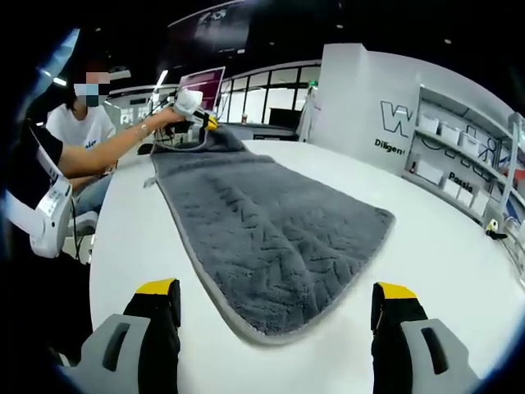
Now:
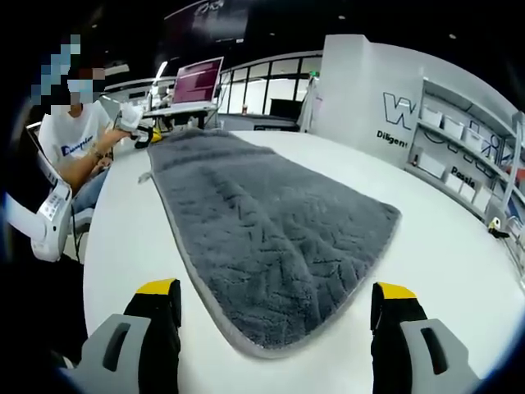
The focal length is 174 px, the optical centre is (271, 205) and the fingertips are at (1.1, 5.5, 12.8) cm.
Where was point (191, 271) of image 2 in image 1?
[197, 266]
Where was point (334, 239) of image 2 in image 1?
[330, 240]
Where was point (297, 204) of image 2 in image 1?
[295, 209]
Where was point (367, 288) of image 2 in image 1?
[362, 283]
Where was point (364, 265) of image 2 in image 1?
[358, 263]
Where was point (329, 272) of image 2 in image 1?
[325, 268]
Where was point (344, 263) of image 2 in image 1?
[339, 260]
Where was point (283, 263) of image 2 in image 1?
[282, 259]
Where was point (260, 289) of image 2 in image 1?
[261, 283]
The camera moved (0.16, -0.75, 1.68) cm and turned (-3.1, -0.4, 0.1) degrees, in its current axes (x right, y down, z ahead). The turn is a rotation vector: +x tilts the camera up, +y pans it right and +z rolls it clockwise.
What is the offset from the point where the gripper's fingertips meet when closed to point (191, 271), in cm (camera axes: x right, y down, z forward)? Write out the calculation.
In image 1: (197, 266)
Lens distortion: too large to triangulate
Depth by eye ≈ 13.3 cm
Right of the camera ≈ -7.0 cm
Down from the camera ≈ 5.8 cm
From the fingertips = (right, down, depth) - fingertips = (-7.0, 5.8, 13.3) - (1.1, 5.5, 12.8) = (-8.1, 0.3, 0.5) cm
Between the fingers? no
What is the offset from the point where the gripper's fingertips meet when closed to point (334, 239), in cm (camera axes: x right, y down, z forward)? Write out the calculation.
In image 1: (330, 240)
Lens distortion: too large to triangulate
Depth by eye ≈ 18.6 cm
Right of the camera ≈ 7.2 cm
Down from the camera ≈ 3.8 cm
From the fingertips = (right, down, depth) - fingertips = (7.2, 3.8, 18.6) - (1.1, 5.5, 12.8) = (6.1, -1.7, 5.8) cm
Between the fingers? no
